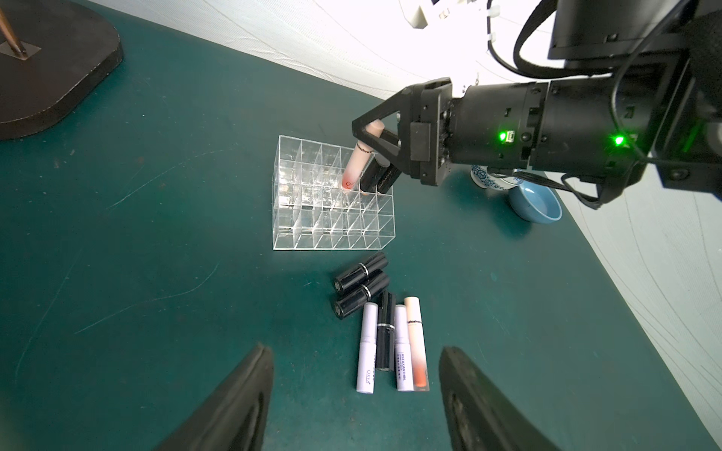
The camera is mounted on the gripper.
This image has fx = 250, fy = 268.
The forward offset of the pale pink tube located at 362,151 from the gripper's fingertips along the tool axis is 193 millimetres.
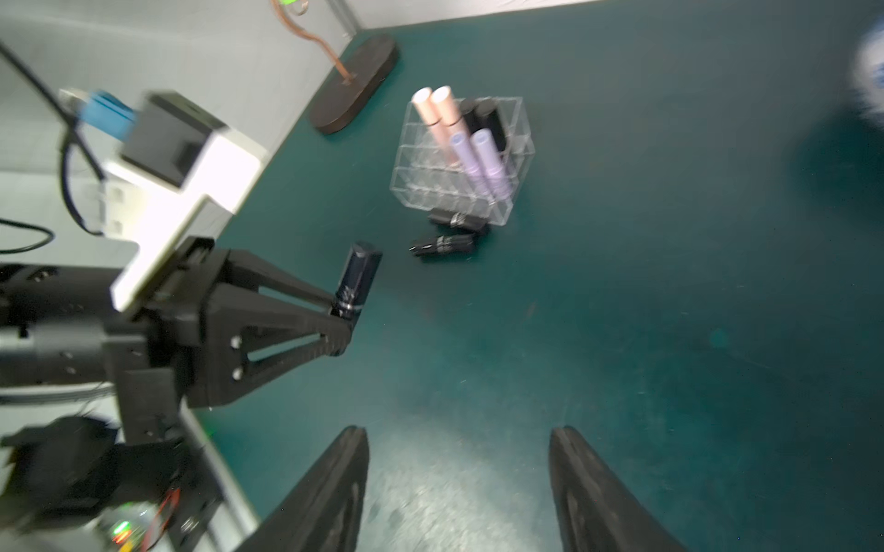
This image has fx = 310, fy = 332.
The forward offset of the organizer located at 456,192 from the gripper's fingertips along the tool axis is 328 millimetres.
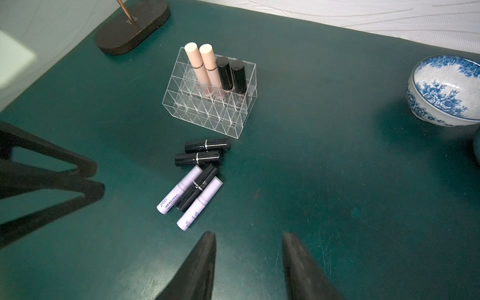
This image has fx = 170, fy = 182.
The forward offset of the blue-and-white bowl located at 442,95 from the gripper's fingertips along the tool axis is 231 millimetres.
